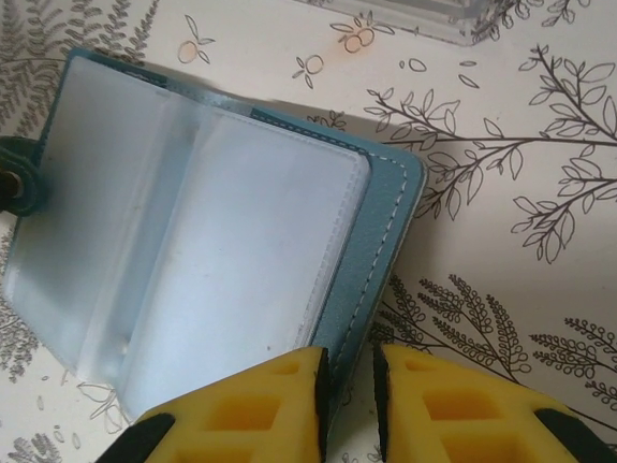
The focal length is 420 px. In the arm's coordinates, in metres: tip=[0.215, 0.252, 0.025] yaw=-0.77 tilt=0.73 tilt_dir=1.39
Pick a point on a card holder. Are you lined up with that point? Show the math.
Card holder: pixel (196, 245)
Spot straight below the gripper: (351, 364)
Gap right in the image ≈ -0.043 m
Gap up in the image ≈ 0.028 m
Image right, in the arm's axes = (cos(yaw), sin(yaw)) = (cos(-0.77), sin(-0.77)) = (0.718, -0.696)
Image up, in the arm's axes = (-sin(yaw), cos(yaw)) = (0.696, 0.718)
Move = gap right * image right + gap up * image up = -0.043 * (0.718, -0.696) + 0.028 * (0.696, 0.718) = (-0.011, 0.050) m
New position = tip + move = (0.215, 0.252) + (-0.011, 0.050) = (0.204, 0.302) m
Length of the move = sqrt((-0.011)^2 + 0.050^2) = 0.051 m
Lined up (within 0.02 m)? 0.051 >= 0.02, so no
